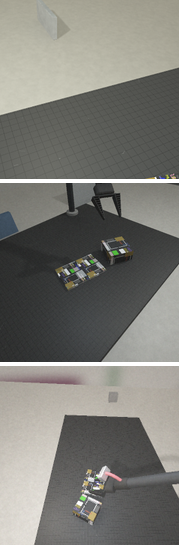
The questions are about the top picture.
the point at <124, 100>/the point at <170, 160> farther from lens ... point at <124, 100>
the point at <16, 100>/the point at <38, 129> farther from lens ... point at <16, 100>
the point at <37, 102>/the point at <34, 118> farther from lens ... point at <37, 102>
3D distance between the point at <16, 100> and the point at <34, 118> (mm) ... 1242
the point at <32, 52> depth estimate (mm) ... 2114
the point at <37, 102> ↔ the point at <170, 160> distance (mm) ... 1324
